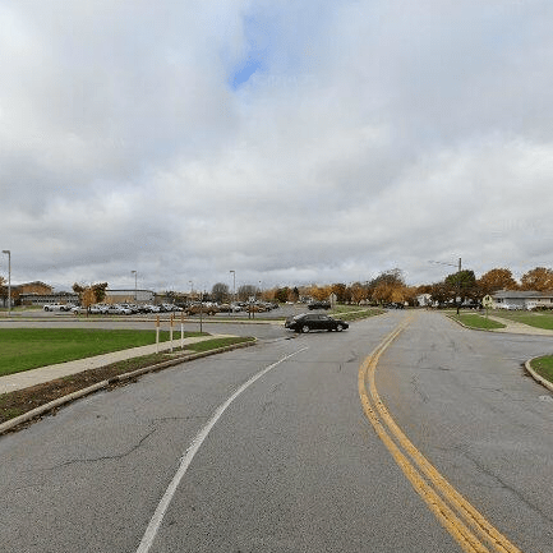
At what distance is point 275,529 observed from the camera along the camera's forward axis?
12.9 ft

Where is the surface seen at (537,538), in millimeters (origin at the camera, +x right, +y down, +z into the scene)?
(2269, 2326, 3991)

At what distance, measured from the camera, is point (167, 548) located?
354cm

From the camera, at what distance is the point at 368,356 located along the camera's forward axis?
17068 millimetres

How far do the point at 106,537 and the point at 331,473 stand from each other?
2691mm

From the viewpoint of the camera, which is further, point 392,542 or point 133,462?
point 133,462

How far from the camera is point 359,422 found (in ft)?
24.9

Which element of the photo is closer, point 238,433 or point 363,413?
point 238,433

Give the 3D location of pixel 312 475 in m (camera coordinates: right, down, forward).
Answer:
(0.40, 2.39, 5.18)

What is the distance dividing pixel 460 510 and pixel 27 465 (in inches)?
201

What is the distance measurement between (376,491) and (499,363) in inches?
537

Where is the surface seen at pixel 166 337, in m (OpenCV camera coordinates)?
(-6.04, 3.44, 23.40)

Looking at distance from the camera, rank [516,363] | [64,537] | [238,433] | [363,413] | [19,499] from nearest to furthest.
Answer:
1. [64,537]
2. [19,499]
3. [238,433]
4. [363,413]
5. [516,363]

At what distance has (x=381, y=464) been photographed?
5629mm

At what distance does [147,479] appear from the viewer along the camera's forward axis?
16.2 ft

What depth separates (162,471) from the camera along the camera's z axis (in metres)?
5.16

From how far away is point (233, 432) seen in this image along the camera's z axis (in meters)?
6.80

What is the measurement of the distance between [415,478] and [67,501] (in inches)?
154

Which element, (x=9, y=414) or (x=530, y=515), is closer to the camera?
(x=530, y=515)

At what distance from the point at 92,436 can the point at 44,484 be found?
1.84 m

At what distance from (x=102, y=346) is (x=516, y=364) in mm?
15946

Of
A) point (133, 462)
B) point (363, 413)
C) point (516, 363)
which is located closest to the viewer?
point (133, 462)

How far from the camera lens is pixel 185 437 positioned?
654cm
